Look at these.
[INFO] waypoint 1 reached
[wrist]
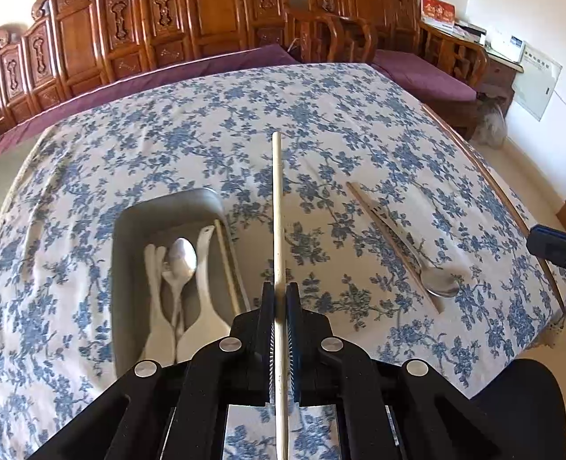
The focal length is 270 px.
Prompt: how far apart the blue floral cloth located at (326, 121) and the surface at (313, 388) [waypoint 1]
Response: About 47.5 cm, straight-line.

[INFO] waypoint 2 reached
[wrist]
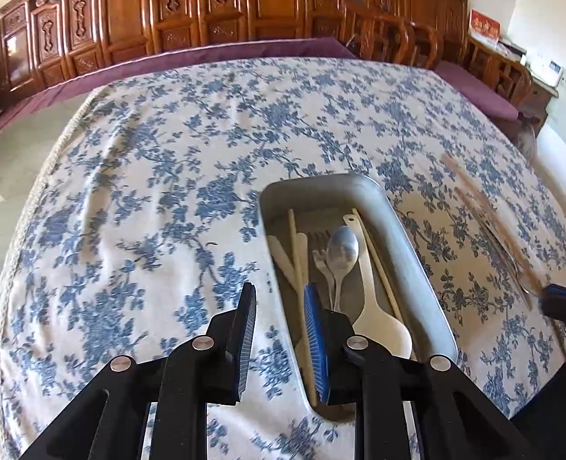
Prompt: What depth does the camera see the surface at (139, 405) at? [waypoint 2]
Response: The surface at (139, 405) sits about 5.5 cm away.

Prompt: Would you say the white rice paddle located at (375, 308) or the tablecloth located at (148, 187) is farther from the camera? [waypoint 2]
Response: The tablecloth sits farther back.

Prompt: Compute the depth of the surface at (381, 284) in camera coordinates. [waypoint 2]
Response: Roughly 25.2 cm.

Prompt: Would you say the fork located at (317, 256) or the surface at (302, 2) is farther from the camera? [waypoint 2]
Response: The surface at (302, 2), by depth.

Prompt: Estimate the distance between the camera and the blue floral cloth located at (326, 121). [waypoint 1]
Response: It's roughly 46.9 cm from the lens.

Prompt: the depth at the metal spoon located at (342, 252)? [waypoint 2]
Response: It's roughly 23.8 cm from the lens.

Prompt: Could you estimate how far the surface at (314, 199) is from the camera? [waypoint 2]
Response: The depth is 28.3 cm.

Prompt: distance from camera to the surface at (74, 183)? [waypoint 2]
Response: Approximately 31.7 cm.

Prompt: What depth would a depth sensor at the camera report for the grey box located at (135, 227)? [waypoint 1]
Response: The depth is 28.1 cm.

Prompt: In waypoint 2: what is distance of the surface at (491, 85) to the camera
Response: Its depth is about 99.7 cm.

